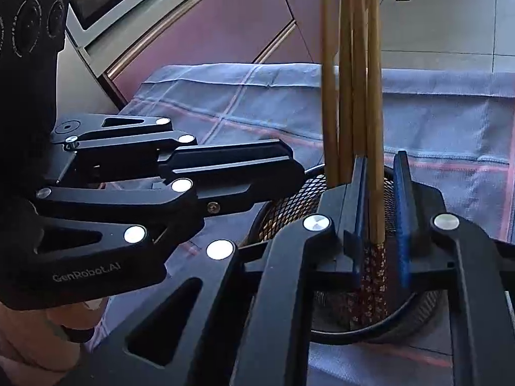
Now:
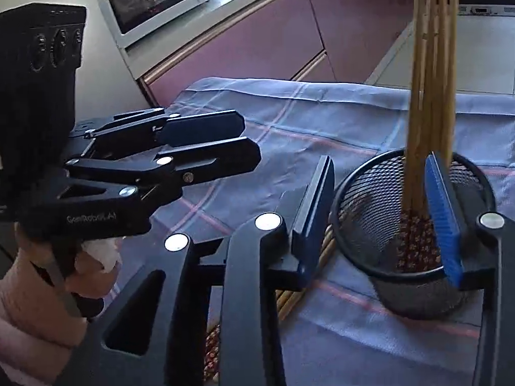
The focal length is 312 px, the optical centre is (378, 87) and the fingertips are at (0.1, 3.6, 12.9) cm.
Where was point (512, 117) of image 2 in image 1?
[483, 97]
